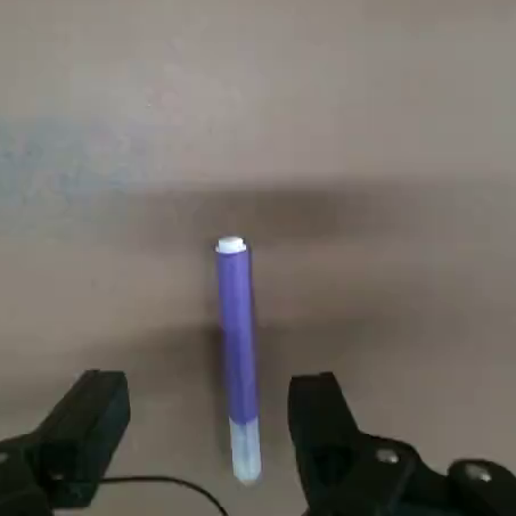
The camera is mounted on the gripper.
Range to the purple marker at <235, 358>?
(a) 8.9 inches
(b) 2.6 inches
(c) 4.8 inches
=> a
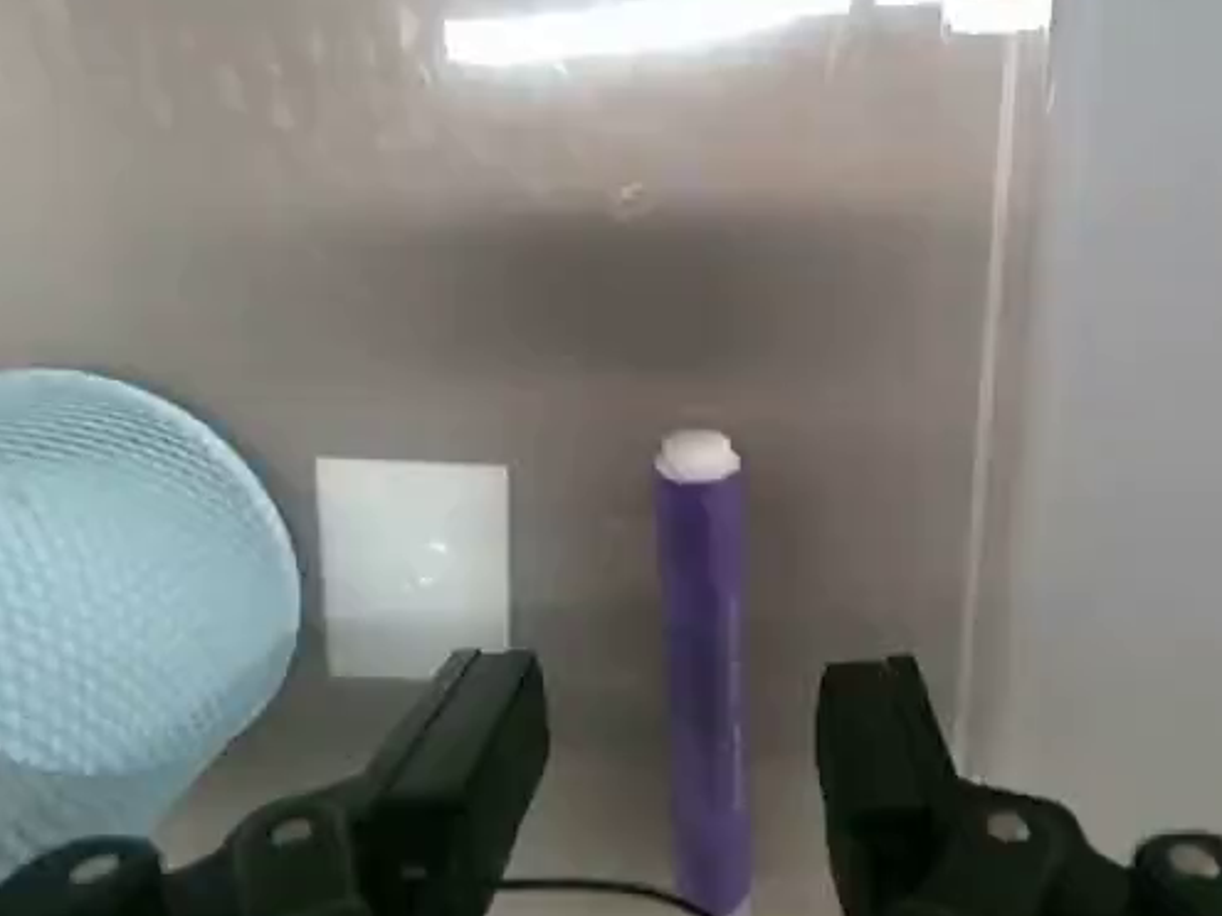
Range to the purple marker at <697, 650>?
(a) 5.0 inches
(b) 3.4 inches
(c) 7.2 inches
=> c
